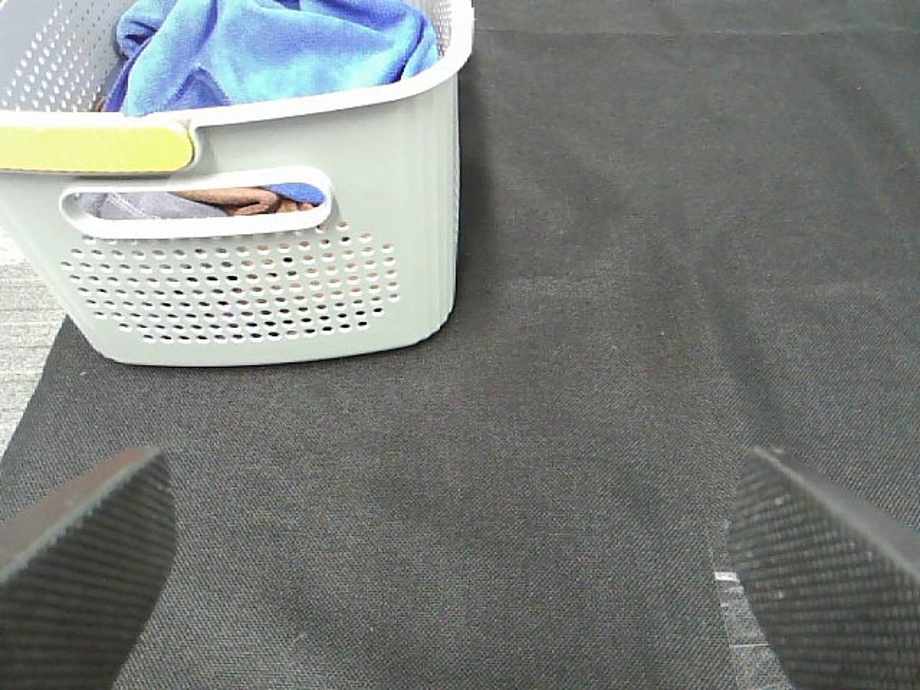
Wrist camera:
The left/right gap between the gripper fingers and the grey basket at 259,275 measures 9.8 centimeters to the left.
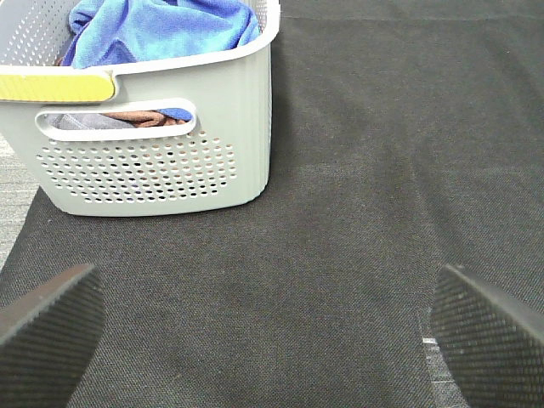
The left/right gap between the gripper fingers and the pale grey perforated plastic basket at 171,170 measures 8.6 centimeters to the left.
